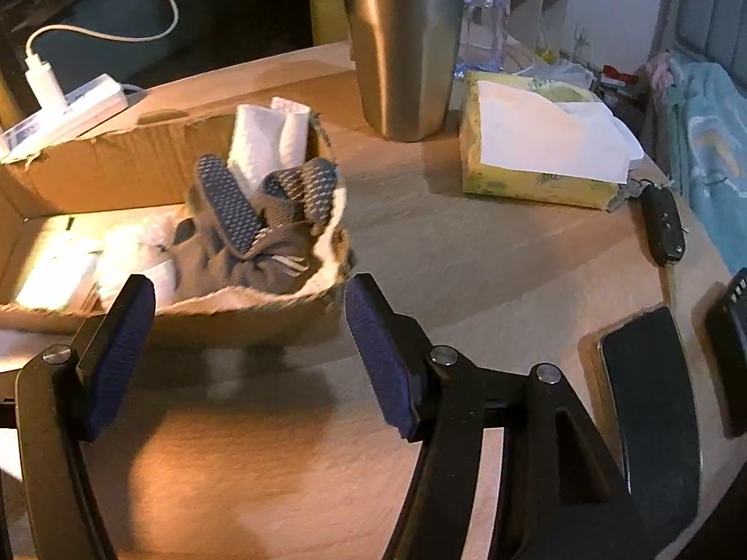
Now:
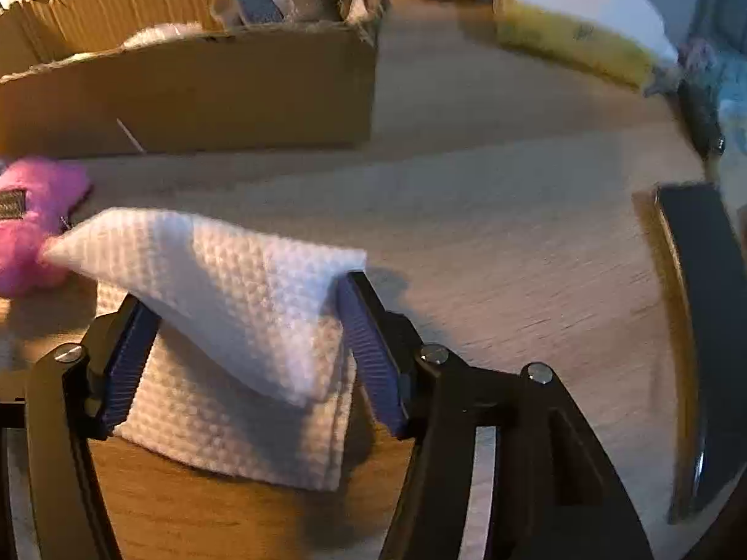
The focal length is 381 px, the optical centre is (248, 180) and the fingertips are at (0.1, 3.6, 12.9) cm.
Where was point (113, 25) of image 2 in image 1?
[90, 193]
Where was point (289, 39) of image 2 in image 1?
[264, 312]
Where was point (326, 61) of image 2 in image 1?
[296, 316]
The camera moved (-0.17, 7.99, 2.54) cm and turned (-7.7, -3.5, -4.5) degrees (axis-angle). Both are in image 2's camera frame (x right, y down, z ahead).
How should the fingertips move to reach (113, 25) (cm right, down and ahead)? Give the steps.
Same point in image 1: (90, 193)
Lens distortion: too large to triangulate
Depth by eye ≈ 25.6 cm
Right of the camera ≈ -10.1 cm
Down from the camera ≈ -11.7 cm
From the fingertips = (right, down, depth) - fingertips = (-10.1, -11.7, 25.6) - (0.1, 3.6, 12.9) = (-10.2, -15.3, 12.7) cm
Between the fingers? no
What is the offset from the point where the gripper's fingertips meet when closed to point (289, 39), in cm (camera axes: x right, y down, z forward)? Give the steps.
Same point in image 1: (264, 312)
Lens distortion: small
With the camera's turn undone = (264, 312) rotated by (7.7, 3.5, 4.5) degrees = (278, 259)
Parallax in y = 259 - 39 = 220 px
Pixels from centre = 259 - 180 = 79 px
Depth = (focal length * move down - pixels from centre * move ahead) / parallax = (381 * 7.99 - 79 * 2.54) / 220 = (3044.19 - 200.66) / 220 = 2843.53 / 220 = 12.9 cm
Right of the camera ≈ 1.5 cm
Down from the camera ≈ -5.0 cm
From the fingertips = (right, down, depth) - fingertips = (1.5, -5.0, 12.9) - (0.1, 3.6, 12.9) = (1.4, -8.6, 0.0) cm
Between the fingers? no
